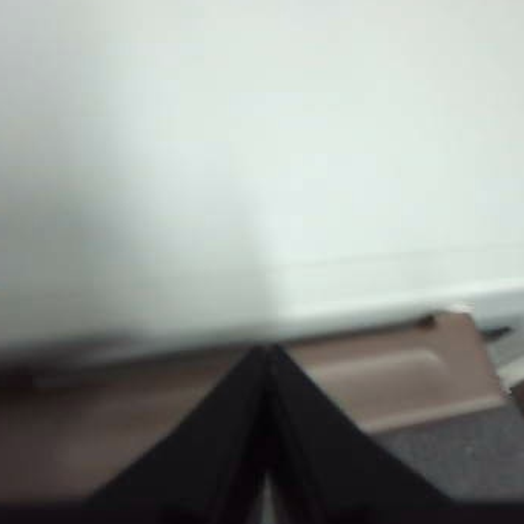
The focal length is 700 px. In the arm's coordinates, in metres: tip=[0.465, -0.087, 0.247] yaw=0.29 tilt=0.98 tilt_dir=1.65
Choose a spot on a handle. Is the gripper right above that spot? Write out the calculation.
Handle: pixel (151, 409)
Where the gripper would land: (225, 418)
Offset right in the image: about -0.016 m
Offset up in the image: about 0.002 m
Image right, in the arm's axes = (cos(yaw), sin(yaw)) = (cos(0.29), sin(0.29)) = (0.958, 0.286)
Image up, in the arm's axes = (-sin(yaw), cos(yaw)) = (-0.286, 0.958)
Move = offset right * image right + offset up * image up = -0.016 * (0.958, 0.286) + 0.002 * (-0.286, 0.958) = (-0.016, -0.003) m
Target = tip + move = (0.465, -0.087) + (-0.016, -0.003) = (0.449, -0.090) m
Distance to move = sqrt((-0.016)^2 + (-0.003)^2) = 0.016 m
Lined up (within 0.02 m)? 0.016 < 0.02, so yes
